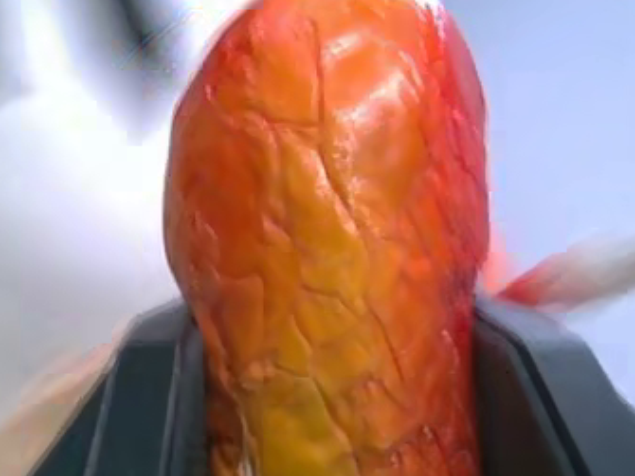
depth of point (x=173, y=421)
Answer in centimeters. Tell me briefly.
The photo places point (x=173, y=421) at a depth of 6 centimetres.
As seen in the photo, which lies farther from the camera: point (x=471, y=73) or point (x=336, y=399)? Answer in a sentence.
From the camera's viewpoint, the farther of point (x=471, y=73) and point (x=336, y=399) is point (x=471, y=73).
depth of the mango at (x=326, y=207)
Answer in centimeters. Answer in a sentence.
From where the picture was taken, the mango at (x=326, y=207) is about 7 centimetres away.
What's the camera's distance to point (x=232, y=249) in centimeters? Tell me briefly.
Along the camera's viewing axis, point (x=232, y=249) is 8 centimetres out.
What distance is point (x=433, y=308) from the camera at in centimeters? Tell me briefly.
Point (x=433, y=308) lies at roughly 8 centimetres from the camera.
What is the distance between the camera and point (x=287, y=349) in centimeters? Tell me briefly.
The photo places point (x=287, y=349) at a depth of 7 centimetres.
What is the depth value of point (x=393, y=158) in centimeters? Tell me briefly.
Point (x=393, y=158) lies at roughly 8 centimetres from the camera.
